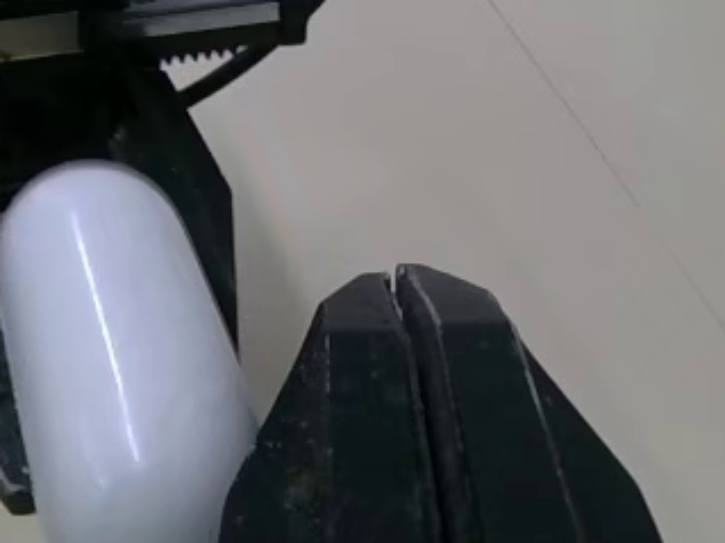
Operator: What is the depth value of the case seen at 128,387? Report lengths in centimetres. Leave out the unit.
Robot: 7.7
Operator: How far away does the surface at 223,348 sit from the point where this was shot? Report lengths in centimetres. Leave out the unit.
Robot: 8.6
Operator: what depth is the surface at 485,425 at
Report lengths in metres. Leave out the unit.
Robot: 0.067
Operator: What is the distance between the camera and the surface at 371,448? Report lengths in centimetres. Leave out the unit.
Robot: 6.5
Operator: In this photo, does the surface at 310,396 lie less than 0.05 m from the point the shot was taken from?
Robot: no
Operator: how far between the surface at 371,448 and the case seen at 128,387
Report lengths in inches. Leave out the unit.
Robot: 1.0
